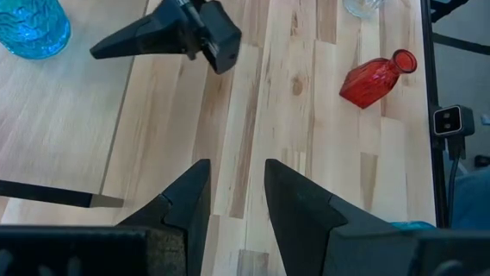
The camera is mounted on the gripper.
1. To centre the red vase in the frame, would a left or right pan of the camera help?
right
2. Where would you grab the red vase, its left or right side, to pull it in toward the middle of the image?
left
